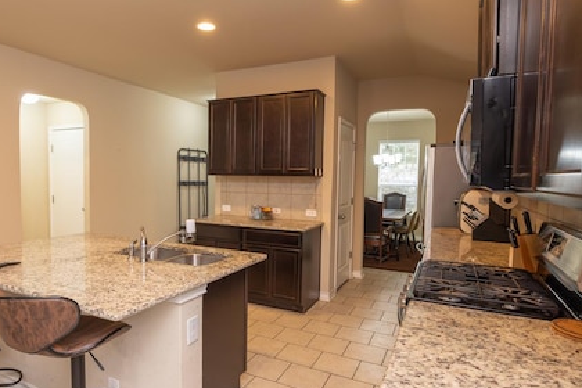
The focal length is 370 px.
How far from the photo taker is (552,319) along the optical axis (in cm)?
139

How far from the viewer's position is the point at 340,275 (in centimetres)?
478

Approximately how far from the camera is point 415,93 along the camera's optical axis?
5.03m

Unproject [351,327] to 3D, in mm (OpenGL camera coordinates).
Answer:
(550, -1276, -3560)

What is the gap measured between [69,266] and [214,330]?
0.88m

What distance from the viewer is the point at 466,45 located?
3451mm

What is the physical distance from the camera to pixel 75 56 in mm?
4004

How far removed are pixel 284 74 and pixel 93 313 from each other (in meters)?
3.65

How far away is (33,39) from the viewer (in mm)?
3475

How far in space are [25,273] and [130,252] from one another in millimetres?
626

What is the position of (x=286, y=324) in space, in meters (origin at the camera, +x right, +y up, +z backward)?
(-0.07, -1.27, -3.55)

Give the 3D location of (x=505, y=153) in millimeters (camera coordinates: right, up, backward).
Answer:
(644, 122, -1211)

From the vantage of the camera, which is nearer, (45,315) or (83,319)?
(45,315)

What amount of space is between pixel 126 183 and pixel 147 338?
13.1 ft

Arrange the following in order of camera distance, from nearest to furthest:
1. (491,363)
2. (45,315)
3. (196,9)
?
(491,363), (45,315), (196,9)

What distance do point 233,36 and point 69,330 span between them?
2.99 metres

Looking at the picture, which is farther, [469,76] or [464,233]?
[469,76]

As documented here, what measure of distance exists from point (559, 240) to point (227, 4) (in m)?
2.61

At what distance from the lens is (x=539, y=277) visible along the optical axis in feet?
6.04

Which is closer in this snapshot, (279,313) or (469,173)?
(469,173)

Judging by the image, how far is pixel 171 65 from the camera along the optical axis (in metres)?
4.43

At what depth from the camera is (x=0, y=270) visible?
1.80 m

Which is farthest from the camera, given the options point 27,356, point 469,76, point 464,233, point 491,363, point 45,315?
point 469,76
